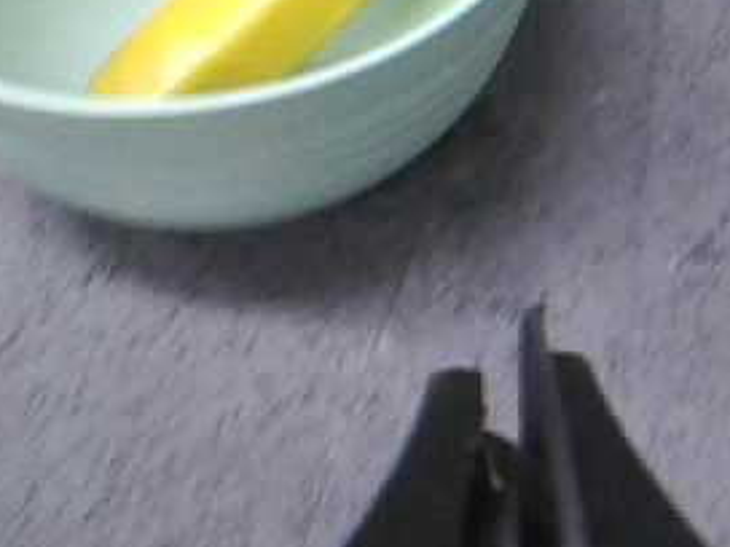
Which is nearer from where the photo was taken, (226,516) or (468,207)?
(226,516)

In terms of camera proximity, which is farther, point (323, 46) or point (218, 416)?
point (323, 46)

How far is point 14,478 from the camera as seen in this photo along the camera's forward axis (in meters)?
0.358

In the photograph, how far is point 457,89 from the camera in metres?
0.345

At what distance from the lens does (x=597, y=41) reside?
437 mm

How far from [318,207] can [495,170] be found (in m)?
0.069

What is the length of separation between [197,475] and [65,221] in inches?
3.93

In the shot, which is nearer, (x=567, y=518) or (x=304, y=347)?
(x=567, y=518)

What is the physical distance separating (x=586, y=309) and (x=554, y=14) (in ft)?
0.410

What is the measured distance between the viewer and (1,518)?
352mm

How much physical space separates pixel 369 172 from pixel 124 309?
0.280ft

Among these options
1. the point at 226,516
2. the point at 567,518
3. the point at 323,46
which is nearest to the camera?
the point at 567,518

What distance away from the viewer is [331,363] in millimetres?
369

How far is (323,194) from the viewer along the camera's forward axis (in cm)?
34.9

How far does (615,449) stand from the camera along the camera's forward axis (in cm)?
9.7

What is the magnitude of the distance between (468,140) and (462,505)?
1.083 feet

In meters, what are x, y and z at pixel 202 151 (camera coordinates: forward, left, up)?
(0.313, 0.038, 0.029)

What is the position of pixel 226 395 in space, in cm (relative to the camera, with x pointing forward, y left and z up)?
(36.6, 3.6, -3.2)

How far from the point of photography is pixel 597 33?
440mm

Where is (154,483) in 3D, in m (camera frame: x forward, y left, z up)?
(0.353, 0.053, -0.052)

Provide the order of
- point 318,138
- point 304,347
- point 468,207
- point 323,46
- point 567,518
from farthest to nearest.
point 323,46, point 468,207, point 304,347, point 318,138, point 567,518

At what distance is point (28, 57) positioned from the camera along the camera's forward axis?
1.349ft

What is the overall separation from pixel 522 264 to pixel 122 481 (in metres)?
0.123
